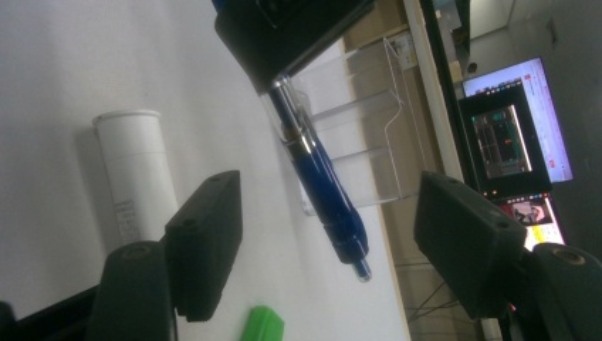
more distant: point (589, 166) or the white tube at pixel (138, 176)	point (589, 166)
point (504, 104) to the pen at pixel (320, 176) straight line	181 centimetres
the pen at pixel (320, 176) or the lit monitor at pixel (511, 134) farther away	the lit monitor
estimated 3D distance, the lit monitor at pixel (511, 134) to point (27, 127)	186 centimetres
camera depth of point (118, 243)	13 centimetres
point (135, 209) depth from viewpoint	12 centimetres
